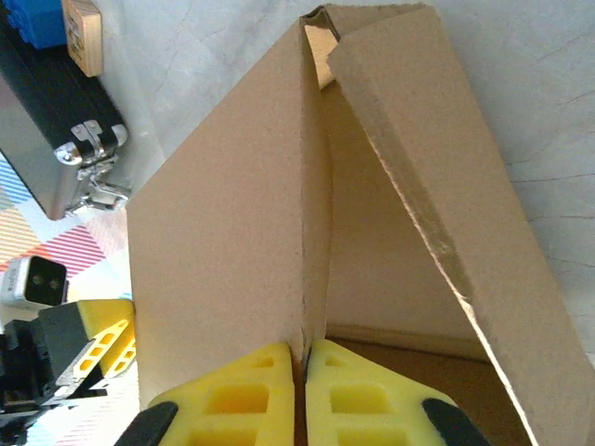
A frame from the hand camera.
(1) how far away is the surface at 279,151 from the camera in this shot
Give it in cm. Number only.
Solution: 9.4
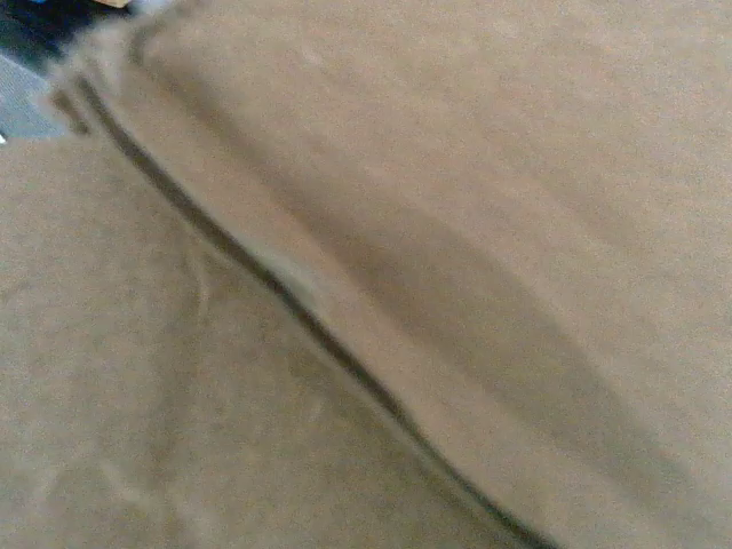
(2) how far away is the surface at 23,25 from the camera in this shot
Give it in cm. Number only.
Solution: 23.9
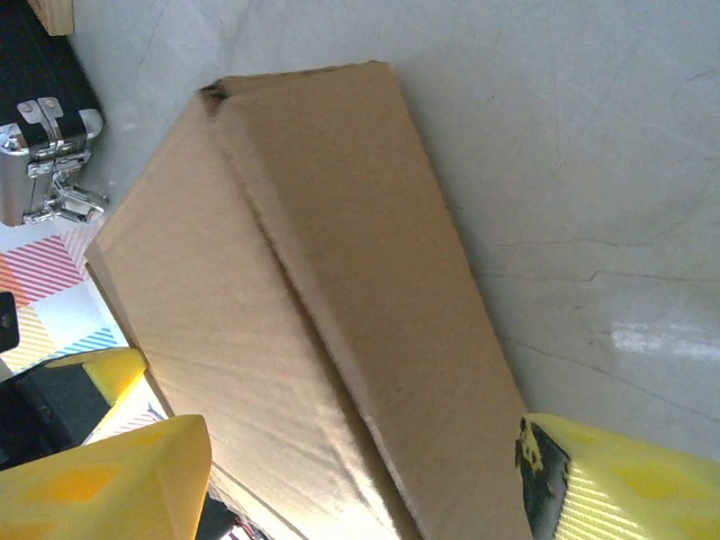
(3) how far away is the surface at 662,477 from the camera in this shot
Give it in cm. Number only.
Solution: 6.9
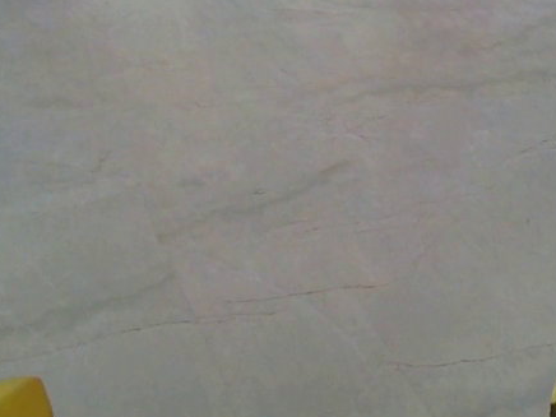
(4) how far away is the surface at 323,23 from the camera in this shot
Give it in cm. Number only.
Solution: 32.7
